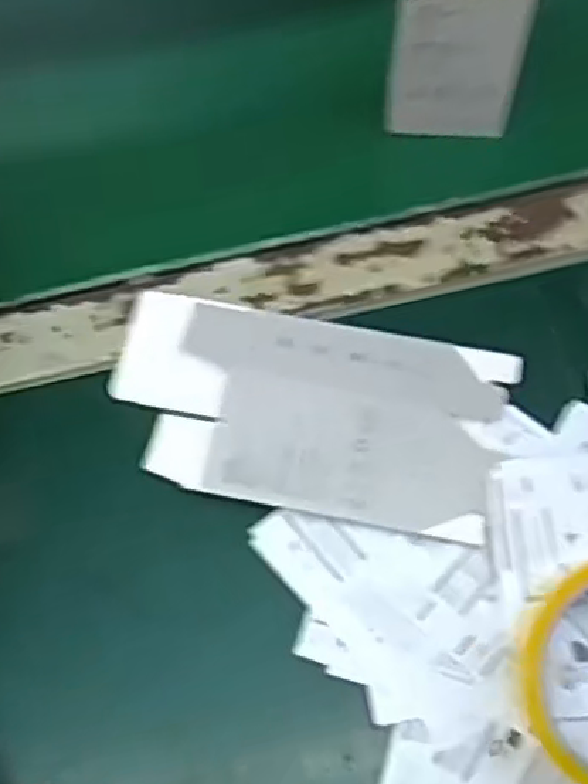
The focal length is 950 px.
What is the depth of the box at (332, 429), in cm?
45.1
